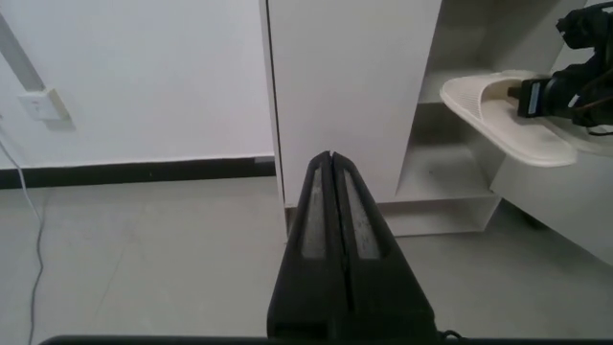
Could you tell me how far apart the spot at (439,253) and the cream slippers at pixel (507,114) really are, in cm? 42.0
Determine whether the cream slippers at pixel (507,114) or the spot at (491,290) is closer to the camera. cream slippers at pixel (507,114)
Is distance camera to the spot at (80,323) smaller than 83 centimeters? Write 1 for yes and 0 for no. 1
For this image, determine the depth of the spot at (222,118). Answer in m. 0.768
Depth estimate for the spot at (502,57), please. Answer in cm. 60.4
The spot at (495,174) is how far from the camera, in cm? 63.8
